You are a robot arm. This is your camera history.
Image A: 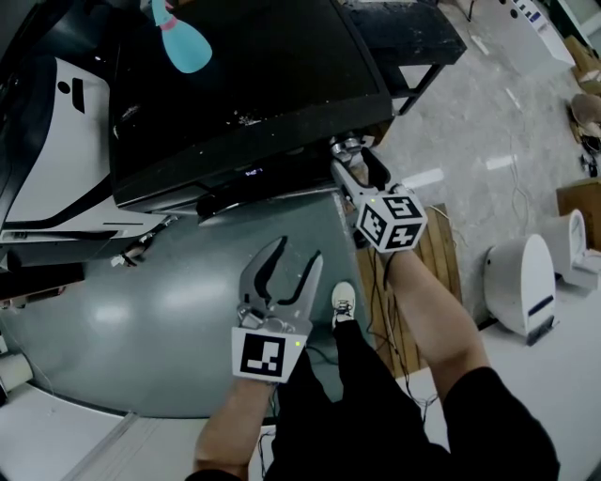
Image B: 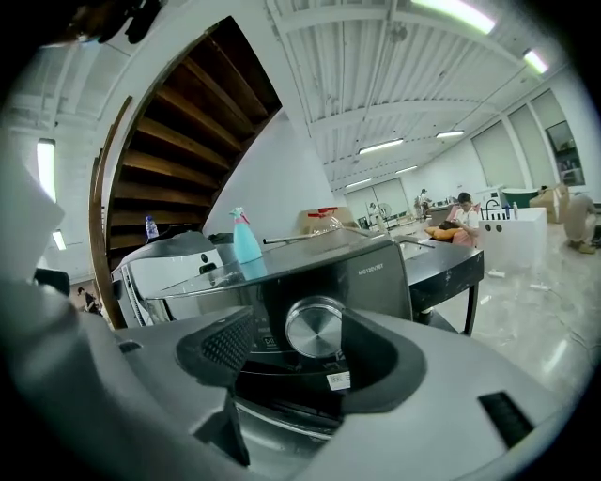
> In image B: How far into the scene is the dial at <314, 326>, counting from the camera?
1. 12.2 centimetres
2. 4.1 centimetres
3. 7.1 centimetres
1.
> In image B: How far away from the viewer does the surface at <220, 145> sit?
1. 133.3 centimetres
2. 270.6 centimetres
1.
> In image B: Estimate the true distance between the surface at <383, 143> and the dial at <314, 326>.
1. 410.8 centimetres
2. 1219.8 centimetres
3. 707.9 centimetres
1.
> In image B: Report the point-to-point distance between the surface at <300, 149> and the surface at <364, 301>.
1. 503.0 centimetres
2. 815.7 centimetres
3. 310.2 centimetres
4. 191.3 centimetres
4.
